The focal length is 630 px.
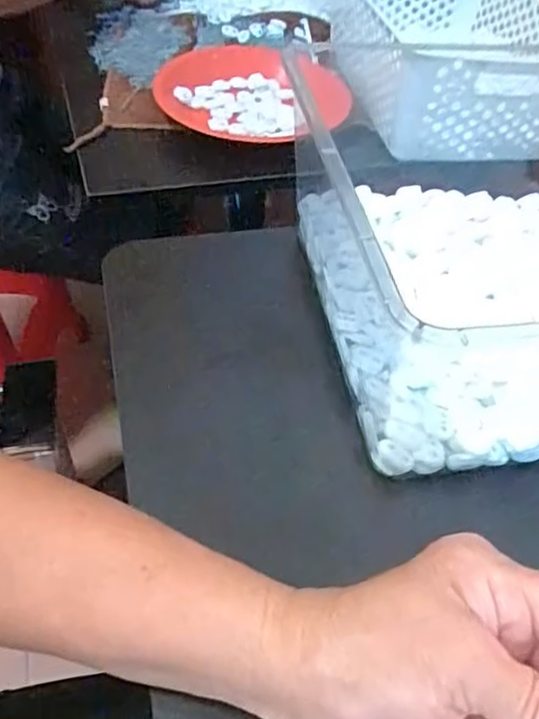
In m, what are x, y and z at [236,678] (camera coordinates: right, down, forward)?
(-0.012, 0.120, 0.242)

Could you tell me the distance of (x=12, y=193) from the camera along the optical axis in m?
0.827

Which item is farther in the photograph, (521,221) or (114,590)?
(521,221)

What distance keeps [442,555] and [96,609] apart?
0.141 meters

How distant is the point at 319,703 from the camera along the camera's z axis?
0.226 meters

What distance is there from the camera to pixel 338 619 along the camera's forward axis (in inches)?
9.23

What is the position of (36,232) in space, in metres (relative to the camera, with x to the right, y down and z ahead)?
(-0.319, -0.175, 0.871)

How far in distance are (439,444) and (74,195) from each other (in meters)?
0.655

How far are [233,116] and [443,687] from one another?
0.556 m

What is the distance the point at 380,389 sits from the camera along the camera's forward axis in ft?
1.284

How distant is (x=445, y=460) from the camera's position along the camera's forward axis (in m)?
0.364

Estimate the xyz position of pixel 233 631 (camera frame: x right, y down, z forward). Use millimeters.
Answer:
(-13, 103, 245)

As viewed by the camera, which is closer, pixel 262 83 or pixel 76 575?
pixel 76 575

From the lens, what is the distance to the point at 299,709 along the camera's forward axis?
9.26 inches

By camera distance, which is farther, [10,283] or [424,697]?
[10,283]

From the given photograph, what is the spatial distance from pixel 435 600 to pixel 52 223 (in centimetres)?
78.0

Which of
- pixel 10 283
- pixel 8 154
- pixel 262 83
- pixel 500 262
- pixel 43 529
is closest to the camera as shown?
pixel 43 529

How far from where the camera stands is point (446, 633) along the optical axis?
0.723 ft

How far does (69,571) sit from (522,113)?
554 mm

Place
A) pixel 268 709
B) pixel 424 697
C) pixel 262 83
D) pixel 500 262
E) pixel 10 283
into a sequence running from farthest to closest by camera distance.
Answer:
pixel 10 283 > pixel 262 83 > pixel 500 262 > pixel 268 709 > pixel 424 697

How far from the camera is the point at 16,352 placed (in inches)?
40.86

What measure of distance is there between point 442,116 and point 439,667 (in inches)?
19.43

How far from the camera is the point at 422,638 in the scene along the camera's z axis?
221 millimetres
